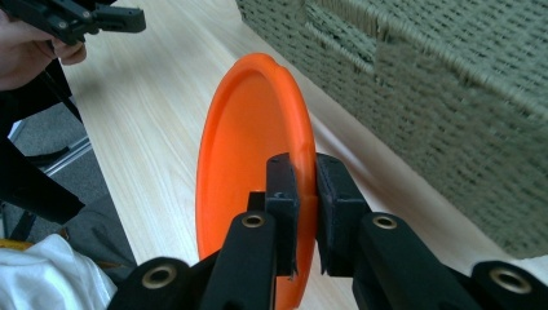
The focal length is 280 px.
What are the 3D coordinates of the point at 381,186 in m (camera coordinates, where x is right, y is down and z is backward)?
(0.093, 0.027, -0.241)

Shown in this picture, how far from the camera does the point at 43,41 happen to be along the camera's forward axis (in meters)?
0.326

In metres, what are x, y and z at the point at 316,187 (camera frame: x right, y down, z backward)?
(0.014, 0.011, -0.092)

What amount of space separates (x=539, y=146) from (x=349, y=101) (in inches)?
5.85

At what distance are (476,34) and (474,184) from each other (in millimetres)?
185

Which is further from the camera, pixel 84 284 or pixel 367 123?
pixel 84 284

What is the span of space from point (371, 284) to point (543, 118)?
0.391 ft

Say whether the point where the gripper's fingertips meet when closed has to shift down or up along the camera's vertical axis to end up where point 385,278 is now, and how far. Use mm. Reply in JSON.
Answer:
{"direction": "down", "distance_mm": 18}

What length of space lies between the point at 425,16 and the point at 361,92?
15.3 centimetres

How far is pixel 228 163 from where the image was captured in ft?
0.721

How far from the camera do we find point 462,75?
14.2 cm

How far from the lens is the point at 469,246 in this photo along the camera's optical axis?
0.207 metres

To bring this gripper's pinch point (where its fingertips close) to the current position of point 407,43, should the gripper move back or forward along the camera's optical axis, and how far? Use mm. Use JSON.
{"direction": "forward", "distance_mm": 46}

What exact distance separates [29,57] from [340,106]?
0.357 meters

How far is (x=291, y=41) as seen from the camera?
11.34 inches

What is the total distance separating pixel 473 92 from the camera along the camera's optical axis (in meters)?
0.142

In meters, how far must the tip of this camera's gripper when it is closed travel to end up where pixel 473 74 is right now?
0.103

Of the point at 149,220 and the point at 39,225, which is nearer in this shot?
the point at 149,220

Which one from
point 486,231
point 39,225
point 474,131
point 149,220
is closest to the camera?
point 474,131

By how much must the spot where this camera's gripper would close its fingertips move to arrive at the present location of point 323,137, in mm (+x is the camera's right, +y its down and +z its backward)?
(40, -23, -162)

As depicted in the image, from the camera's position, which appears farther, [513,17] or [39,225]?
[39,225]

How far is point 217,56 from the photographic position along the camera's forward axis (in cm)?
36.1

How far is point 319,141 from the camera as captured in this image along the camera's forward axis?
10.78 inches

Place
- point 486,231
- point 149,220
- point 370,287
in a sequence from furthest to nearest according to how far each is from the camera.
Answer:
point 149,220, point 486,231, point 370,287

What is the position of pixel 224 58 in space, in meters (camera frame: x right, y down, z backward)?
(-0.063, -0.122, -0.356)

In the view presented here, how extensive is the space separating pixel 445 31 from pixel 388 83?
0.515 feet

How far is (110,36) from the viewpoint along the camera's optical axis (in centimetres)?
44.2
